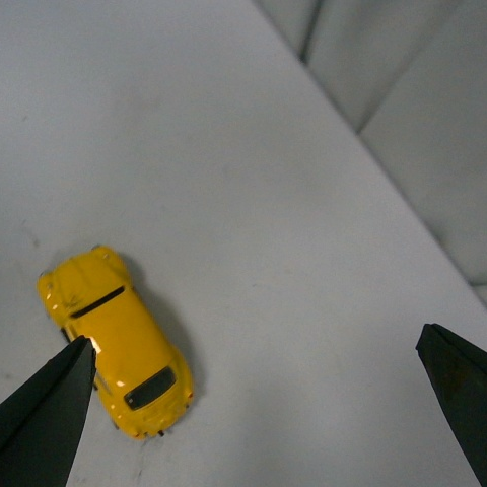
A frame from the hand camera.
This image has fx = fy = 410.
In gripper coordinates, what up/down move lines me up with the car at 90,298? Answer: 2.7 in down
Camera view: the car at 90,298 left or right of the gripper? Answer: Left
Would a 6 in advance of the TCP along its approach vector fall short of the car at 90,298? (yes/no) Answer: No
